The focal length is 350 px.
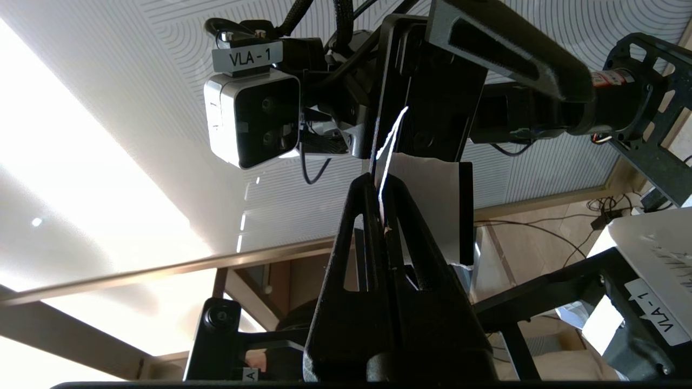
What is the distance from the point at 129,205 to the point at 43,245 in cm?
35.5

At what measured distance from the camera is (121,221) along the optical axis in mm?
1042

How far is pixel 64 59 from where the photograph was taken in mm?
722

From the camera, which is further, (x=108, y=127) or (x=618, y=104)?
(x=108, y=127)

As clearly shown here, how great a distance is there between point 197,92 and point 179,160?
0.701 ft

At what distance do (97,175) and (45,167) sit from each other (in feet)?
0.381

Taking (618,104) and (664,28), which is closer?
(618,104)

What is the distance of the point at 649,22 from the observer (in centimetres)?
74.1

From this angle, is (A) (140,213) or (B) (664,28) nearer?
(B) (664,28)

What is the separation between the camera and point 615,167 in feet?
3.368

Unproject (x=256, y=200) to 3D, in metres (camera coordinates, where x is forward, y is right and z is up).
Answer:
(1.029, -0.262, -0.010)

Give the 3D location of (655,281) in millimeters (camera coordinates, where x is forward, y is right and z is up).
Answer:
(212, 189, -51)

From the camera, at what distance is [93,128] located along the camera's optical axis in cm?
83.6

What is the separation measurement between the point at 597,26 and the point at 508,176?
1.361 ft

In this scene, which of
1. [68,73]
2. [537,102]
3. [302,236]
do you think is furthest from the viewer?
[302,236]

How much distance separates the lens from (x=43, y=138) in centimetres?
84.1

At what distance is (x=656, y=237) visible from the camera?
0.233m

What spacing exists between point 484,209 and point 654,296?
91.8 centimetres

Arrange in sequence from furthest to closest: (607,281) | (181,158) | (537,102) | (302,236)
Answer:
(302,236)
(181,158)
(537,102)
(607,281)

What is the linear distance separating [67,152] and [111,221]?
0.252 meters

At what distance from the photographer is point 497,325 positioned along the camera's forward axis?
0.901 ft

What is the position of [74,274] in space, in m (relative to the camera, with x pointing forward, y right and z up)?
(1.196, -0.928, -0.265)

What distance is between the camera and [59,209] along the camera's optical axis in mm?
995
